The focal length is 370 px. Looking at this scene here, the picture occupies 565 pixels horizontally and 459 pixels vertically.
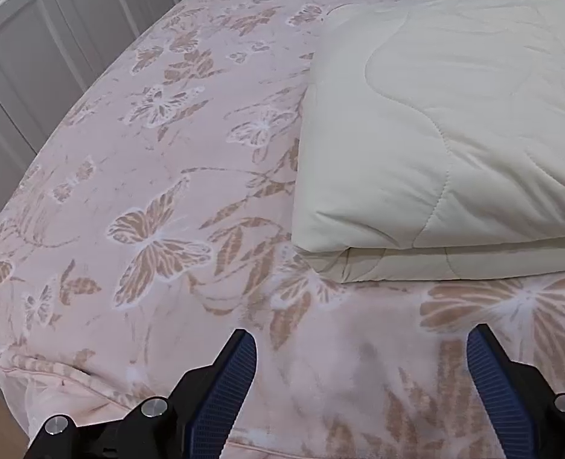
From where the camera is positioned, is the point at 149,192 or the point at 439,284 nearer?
the point at 439,284

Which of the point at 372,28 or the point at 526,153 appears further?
the point at 372,28

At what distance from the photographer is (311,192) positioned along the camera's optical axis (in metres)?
0.211

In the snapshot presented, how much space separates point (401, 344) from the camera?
0.724ft

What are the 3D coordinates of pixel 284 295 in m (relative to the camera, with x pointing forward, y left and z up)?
(0.263, -0.001, -0.046)

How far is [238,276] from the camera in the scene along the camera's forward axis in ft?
0.924

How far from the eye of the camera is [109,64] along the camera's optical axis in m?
1.313

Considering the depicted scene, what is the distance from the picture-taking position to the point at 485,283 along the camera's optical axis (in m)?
0.225

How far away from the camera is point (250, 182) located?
0.344 m

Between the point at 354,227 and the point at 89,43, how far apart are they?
1466 mm

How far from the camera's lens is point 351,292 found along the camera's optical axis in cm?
25.1

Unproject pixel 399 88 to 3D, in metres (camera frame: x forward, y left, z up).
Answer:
(0.206, -0.068, 0.086)

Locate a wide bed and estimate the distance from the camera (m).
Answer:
(130, 177), 0.399 m

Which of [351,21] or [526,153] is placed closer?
[526,153]

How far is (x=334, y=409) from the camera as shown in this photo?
0.211m

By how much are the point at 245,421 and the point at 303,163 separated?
0.555 ft

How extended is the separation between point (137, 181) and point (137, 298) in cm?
15.1

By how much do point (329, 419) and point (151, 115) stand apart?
0.434 meters
